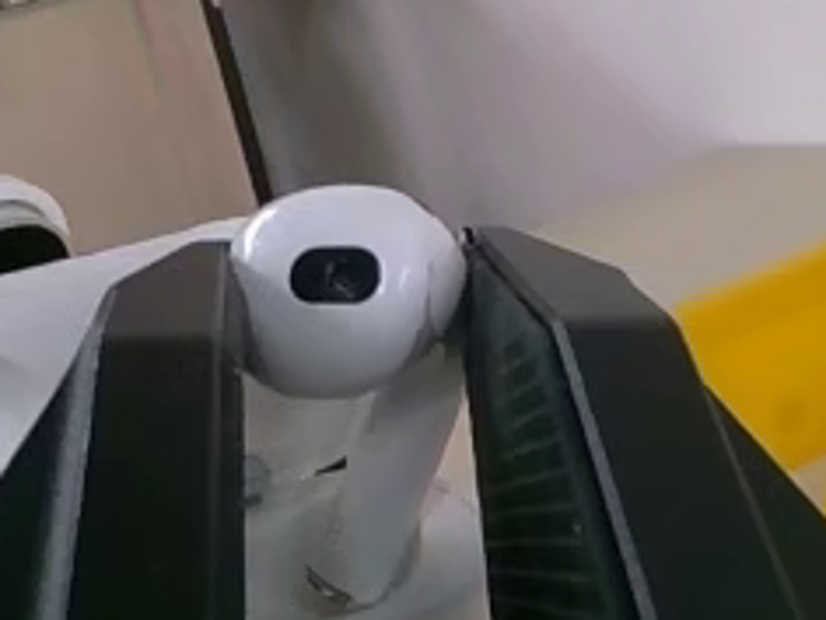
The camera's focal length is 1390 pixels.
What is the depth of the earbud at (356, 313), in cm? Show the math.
True span ≈ 1.4 cm
Opposite edges: (335, 186), (369, 389)
Span in the image = √((369 - 335)² + (389 - 186)²) = 206 px
Distance = focal length × true span / span in the image = 1390 × 1.4 / 206 = 9.4 cm
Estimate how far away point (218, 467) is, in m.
0.068
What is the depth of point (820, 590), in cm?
6.3
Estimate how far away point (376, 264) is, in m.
0.095
